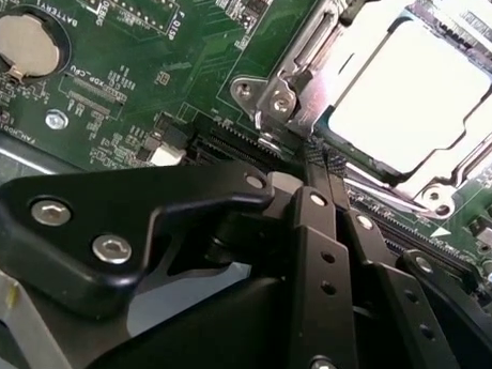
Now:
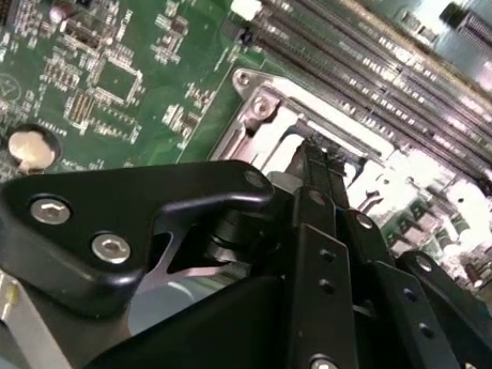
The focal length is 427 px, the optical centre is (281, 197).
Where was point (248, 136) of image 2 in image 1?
[342, 24]
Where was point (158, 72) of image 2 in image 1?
out of view
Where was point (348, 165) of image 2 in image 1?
[480, 74]
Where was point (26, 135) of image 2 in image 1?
[18, 21]
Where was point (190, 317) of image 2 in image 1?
on the gripper
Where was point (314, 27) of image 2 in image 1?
out of view
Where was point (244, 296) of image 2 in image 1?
on the gripper
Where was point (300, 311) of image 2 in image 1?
on the gripper
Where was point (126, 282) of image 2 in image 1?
on the gripper
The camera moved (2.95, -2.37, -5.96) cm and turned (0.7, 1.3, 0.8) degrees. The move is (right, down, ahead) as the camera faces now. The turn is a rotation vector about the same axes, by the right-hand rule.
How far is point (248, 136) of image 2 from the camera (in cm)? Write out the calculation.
Same point in image 1: (342, 24)
Lens distortion: small
With the camera's turn undone = (342, 24) rotated by (-0.7, -1.3, -0.8) degrees = (330, 30)
Disparity in y = 30 − 136 = -106 px
Pixels from centre = 30 − 197 = -167 px
Depth = (focal length × move down − pixels from centre × move ahead) / disparity = (427 × (-2.37) − (-167) × (-5.96)) / (-106) = (-1011.99 − 995.32) / (-106) = -2007.31 / (-106) = 18.9 cm
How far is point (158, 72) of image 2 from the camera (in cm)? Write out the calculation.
Same point in image 1: out of view, so can't triangulate
Depth by eye ≈ 17.8 cm
